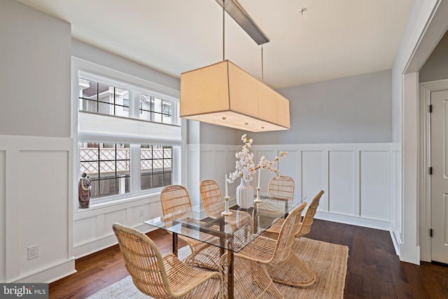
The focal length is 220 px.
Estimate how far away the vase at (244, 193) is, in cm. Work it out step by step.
Edges: (242, 178), (241, 208)
Actual span ≈ 31.7 cm
Apparent span = √((242 − 241)² + (208 − 178)²) = 30 px
Depth = focal length × actual span ÷ apparent span = 220 × 31.7 ÷ 30 = 232.5 cm
